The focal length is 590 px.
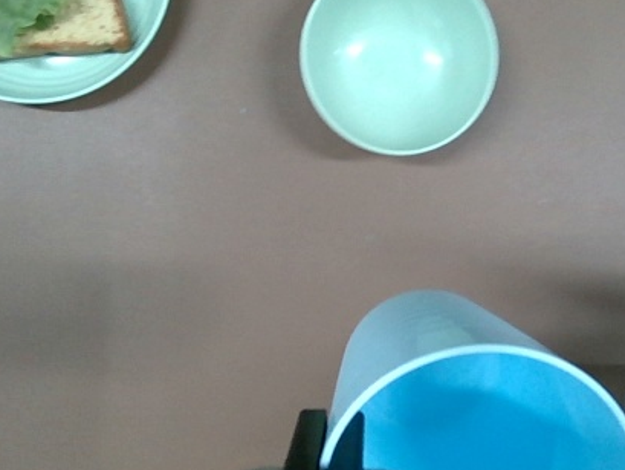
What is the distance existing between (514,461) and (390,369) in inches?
3.24

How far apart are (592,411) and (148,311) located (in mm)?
377

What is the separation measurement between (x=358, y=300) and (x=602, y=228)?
8.27 inches

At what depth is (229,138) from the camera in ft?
1.504

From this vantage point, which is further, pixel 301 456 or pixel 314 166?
pixel 314 166

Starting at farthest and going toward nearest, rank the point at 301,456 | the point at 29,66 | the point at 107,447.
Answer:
the point at 107,447 > the point at 29,66 > the point at 301,456

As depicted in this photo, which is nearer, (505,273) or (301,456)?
(301,456)

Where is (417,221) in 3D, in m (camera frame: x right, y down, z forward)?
(0.084, -0.011, 0.465)

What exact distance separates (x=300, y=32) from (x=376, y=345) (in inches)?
13.53

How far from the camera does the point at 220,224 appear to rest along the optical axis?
0.463 meters

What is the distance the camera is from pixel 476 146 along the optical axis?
1.512 feet

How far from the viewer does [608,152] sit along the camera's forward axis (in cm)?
46.2

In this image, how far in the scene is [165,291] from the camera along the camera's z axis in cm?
46.7

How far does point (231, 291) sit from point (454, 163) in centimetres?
20.2

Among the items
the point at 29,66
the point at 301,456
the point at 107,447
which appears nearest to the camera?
the point at 301,456

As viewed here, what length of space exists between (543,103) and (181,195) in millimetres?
293

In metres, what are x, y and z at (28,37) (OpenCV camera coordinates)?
(-0.194, -0.135, 0.425)

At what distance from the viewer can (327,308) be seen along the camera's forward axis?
18.49 inches

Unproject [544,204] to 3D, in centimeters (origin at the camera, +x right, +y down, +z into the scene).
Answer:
(18.9, -2.5, 46.5)

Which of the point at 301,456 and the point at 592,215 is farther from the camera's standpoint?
the point at 592,215

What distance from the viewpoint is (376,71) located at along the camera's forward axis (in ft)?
1.461

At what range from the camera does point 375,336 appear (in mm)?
177

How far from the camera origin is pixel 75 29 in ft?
1.402
